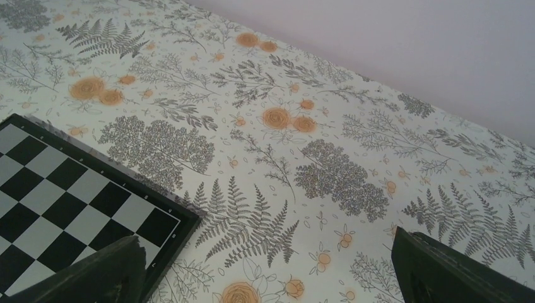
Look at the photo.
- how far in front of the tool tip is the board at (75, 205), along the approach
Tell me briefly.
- That'd be 15.7 cm.
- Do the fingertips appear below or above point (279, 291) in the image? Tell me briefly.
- The fingertips appear above point (279, 291) in the image.
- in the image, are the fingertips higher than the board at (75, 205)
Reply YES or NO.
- NO.
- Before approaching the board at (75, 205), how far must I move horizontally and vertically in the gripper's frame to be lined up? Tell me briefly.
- It's 21.2 cm to the left and 10.0 cm down.
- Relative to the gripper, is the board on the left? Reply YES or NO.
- YES
